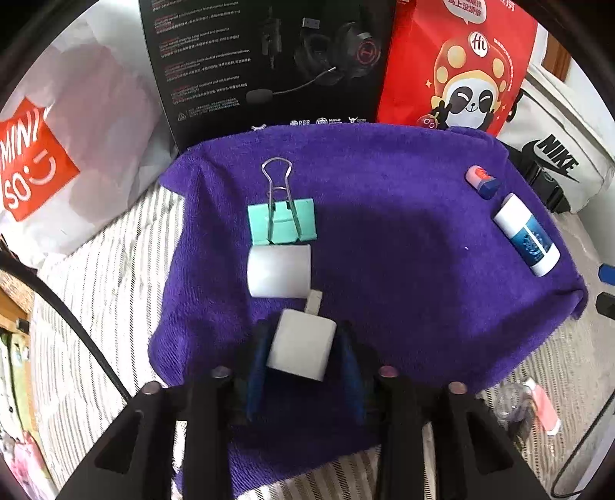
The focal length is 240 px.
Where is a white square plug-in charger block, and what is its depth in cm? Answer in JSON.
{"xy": [302, 342], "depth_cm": 9.9}
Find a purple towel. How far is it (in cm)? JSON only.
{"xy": [411, 257], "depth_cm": 15.0}
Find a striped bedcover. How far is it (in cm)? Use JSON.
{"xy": [112, 282], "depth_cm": 14.4}
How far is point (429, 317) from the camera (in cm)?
13.0
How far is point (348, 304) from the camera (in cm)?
13.5
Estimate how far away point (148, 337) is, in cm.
12.7
